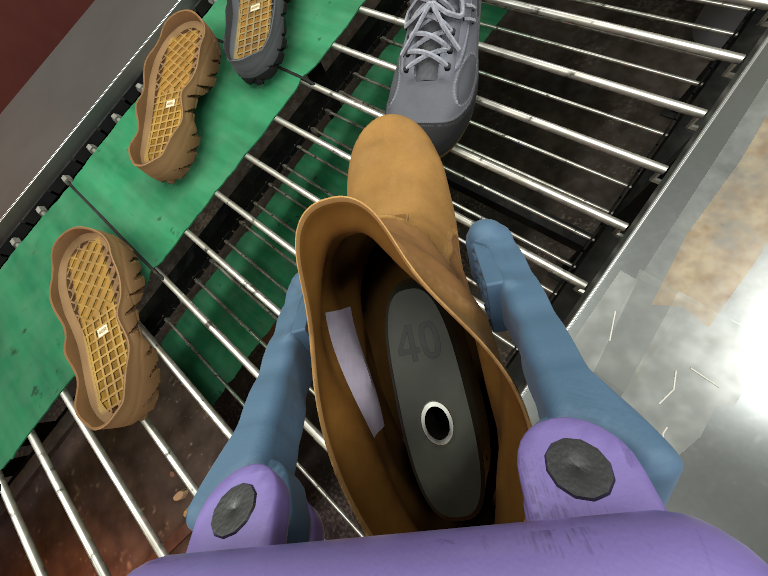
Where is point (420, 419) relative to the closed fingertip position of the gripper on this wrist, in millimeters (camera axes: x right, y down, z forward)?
(8, 55, -24)

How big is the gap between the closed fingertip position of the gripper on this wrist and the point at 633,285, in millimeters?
244

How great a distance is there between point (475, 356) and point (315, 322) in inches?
3.41

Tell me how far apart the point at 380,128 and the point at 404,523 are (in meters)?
0.234

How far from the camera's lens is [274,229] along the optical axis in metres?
0.864

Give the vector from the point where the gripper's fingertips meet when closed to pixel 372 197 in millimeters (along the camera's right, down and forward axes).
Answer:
(-13, -52, 55)

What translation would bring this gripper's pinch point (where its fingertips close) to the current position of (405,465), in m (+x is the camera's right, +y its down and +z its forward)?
(0.004, 0.086, 0.001)

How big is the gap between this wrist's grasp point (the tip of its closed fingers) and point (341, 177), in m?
0.787

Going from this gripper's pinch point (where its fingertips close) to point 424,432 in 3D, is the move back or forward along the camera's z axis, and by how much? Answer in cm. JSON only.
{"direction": "back", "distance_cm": 2.5}

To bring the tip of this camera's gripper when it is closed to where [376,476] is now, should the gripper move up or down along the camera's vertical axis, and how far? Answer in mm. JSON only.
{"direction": "down", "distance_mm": 69}

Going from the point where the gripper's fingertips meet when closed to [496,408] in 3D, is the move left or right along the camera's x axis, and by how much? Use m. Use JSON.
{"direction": "right", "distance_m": 0.034}

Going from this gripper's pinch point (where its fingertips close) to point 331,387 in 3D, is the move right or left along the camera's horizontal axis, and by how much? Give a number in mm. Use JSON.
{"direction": "left", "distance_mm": 24}

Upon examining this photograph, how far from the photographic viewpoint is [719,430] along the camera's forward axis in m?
0.224

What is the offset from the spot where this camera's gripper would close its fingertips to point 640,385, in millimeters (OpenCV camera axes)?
(200, 84, 106)

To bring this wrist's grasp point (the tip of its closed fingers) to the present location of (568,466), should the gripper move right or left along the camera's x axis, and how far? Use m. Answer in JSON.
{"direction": "right", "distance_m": 0.024}

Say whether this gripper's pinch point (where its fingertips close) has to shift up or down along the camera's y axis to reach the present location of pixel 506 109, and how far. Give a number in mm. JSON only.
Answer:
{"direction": "up", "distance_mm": 204}

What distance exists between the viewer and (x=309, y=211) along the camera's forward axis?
0.087 metres

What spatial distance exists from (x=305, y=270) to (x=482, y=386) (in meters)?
0.101

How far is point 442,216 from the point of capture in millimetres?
174

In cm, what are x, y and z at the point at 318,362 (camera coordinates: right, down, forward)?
(-2.1, 2.4, 9.7)
